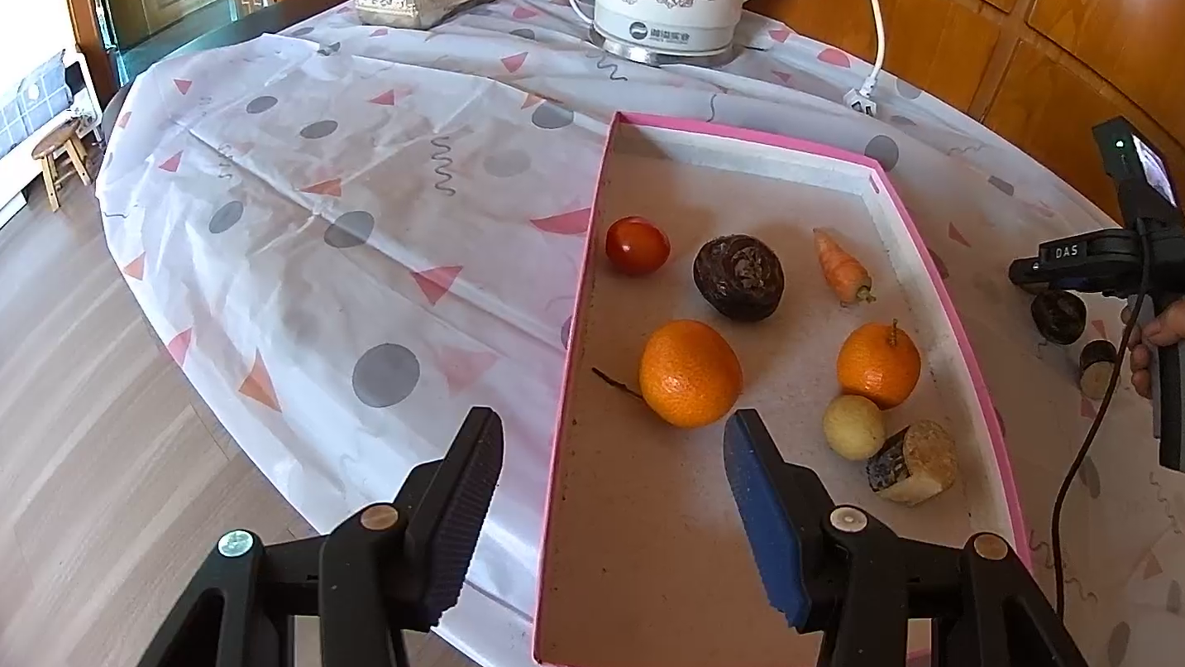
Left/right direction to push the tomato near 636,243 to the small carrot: right.
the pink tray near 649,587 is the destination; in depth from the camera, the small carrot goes closer
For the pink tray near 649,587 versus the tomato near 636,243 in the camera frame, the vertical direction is down.
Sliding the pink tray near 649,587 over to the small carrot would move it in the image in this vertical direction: up.
